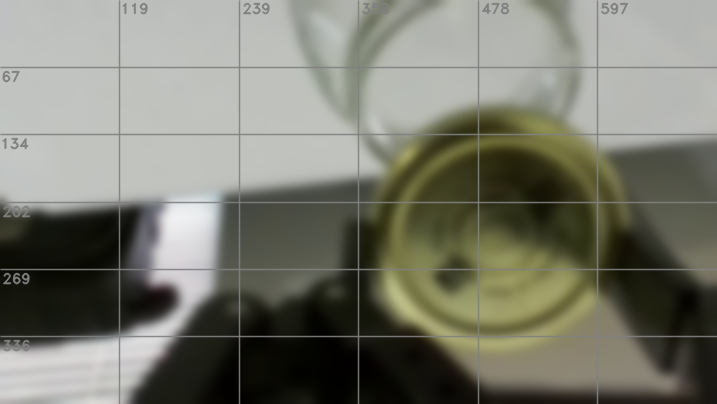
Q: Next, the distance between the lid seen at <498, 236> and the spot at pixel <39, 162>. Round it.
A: 31 centimeters.
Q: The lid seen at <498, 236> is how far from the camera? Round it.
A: 15 centimeters.
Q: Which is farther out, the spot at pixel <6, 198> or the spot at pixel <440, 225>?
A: The spot at pixel <6, 198>.
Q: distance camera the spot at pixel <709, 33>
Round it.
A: 35 centimeters.
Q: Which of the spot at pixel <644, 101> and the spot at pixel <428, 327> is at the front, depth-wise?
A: The spot at pixel <428, 327>.
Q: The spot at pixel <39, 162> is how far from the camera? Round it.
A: 37 centimeters.
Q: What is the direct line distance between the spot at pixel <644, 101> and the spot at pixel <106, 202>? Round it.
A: 35 centimeters.
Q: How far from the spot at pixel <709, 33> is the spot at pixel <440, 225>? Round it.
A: 29 centimeters.
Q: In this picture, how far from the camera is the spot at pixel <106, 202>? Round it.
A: 40 centimeters.
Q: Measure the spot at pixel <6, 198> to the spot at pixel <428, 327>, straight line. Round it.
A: 32 centimeters.
